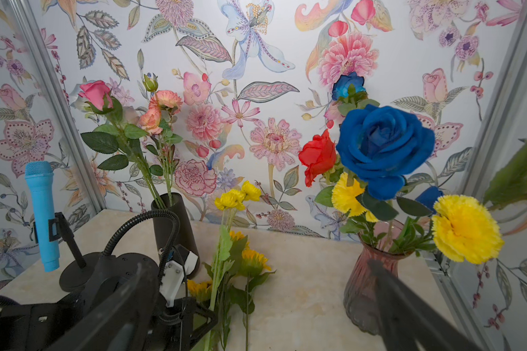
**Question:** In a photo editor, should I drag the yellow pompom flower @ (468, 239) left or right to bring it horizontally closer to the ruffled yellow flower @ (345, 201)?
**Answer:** left

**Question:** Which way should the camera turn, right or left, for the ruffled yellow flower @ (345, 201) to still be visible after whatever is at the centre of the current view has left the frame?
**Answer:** right

